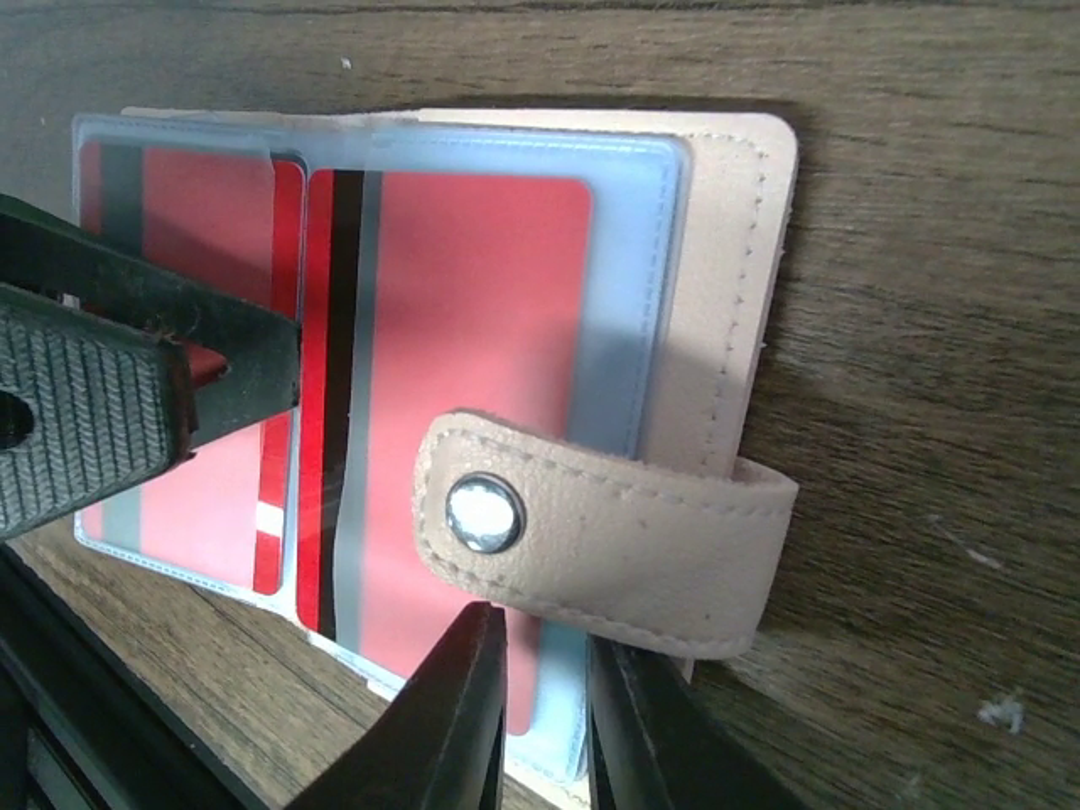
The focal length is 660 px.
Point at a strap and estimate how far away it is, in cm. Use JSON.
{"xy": [643, 556], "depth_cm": 7.3}
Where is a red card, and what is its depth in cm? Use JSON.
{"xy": [205, 215], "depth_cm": 12.5}
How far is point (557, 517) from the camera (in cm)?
7.4
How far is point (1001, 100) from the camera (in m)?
0.068
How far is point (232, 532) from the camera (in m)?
0.135
